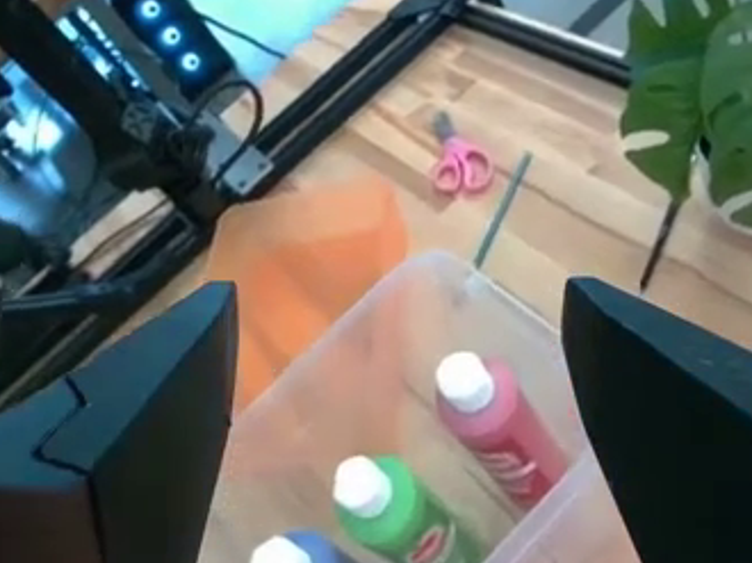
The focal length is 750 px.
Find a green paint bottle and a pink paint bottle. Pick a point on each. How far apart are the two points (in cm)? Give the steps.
Green paint bottle: pixel (397, 518), depth ~ 40.7 cm
Pink paint bottle: pixel (488, 415), depth ~ 42.0 cm
Offset across the image ~ 7.4 cm
Depth offset = 42.0 - 40.7 = 1.3 cm
Straight-line distance = sqrt(offset across the image**2 + depth offset**2) = sqrt(7.4**2 + 1.3**2) = 7.5 cm
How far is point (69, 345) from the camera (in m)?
0.818
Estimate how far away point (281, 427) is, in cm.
50.3
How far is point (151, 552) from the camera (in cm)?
7.1
